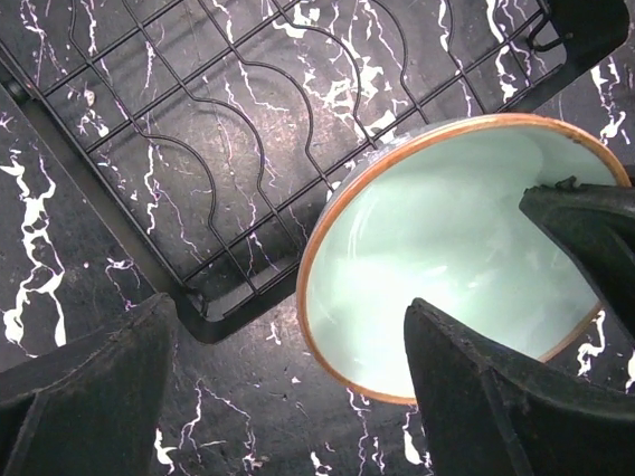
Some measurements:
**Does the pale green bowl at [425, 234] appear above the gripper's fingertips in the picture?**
yes

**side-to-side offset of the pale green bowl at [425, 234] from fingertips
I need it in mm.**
58 mm right

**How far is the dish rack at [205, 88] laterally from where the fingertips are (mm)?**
54 mm left

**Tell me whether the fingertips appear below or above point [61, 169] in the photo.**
below

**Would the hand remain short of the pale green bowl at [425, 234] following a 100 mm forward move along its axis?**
no

